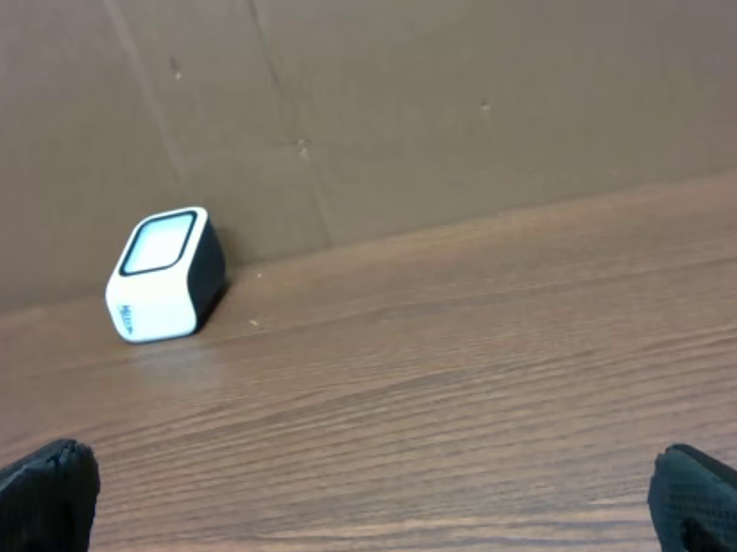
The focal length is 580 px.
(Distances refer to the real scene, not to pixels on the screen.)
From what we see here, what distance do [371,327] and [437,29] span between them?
28.7cm

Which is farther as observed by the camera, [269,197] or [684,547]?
[269,197]

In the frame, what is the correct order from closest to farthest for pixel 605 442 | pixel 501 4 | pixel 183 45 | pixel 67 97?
1. pixel 605 442
2. pixel 501 4
3. pixel 183 45
4. pixel 67 97

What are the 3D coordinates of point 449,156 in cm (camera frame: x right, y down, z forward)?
(8.4, -12.3, 59.3)

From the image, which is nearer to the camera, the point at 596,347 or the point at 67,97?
the point at 596,347

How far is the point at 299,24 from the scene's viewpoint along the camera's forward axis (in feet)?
1.804

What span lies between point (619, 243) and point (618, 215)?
0.055 m

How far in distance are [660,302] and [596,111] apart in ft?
0.754

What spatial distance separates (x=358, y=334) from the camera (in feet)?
1.579

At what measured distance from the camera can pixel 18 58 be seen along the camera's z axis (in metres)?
0.607

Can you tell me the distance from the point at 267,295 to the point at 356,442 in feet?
0.848

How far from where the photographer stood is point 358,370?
438mm

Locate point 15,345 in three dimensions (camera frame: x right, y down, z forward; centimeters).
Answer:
(-39.7, 7.8, 65.6)

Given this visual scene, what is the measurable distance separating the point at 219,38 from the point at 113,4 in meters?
0.109

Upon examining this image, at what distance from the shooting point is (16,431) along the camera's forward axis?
0.494 metres

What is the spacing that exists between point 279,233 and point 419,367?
0.991ft

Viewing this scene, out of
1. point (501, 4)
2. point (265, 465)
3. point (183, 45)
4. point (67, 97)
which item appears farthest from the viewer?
point (67, 97)

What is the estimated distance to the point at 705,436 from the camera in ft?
0.986

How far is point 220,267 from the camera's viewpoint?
2.044ft

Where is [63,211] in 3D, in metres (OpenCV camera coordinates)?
(-0.364, -0.077, 0.694)

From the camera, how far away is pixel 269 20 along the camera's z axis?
1.810 ft

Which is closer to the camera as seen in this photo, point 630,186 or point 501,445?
point 501,445

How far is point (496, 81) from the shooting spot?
0.551 metres
